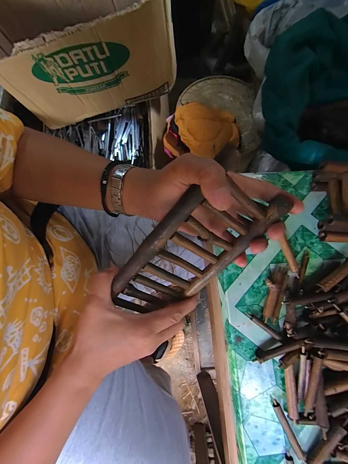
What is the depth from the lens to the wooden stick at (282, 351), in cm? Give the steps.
Opposite edges: (256, 360), (304, 341)
Physical size across the view ≈ 6.6 cm
Apparent size = √((304 − 256)² + (360 − 341)²) = 52 px
Focal length ≈ 200 px
Distance = focal length × physical size / apparent size = 200 × 6.6 / 52 = 25.4 cm
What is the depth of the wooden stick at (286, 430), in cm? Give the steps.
Opposite edges: (272, 399), (303, 462)
Physical size across the view ≈ 8.9 cm
Apparent size = √((303 − 272)² + (462 − 399)²) = 70 px
Distance = focal length × physical size / apparent size = 200 × 8.9 / 70 = 25.4 cm
